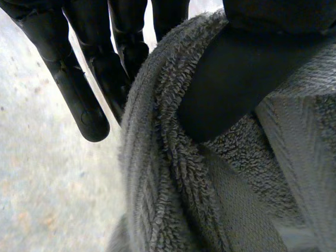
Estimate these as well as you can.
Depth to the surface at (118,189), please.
65.7 centimetres
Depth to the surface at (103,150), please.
67.9 centimetres
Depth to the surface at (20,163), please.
60.3 centimetres
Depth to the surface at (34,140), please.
63.0 centimetres
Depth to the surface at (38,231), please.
56.8 centimetres
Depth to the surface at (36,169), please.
61.1 centimetres
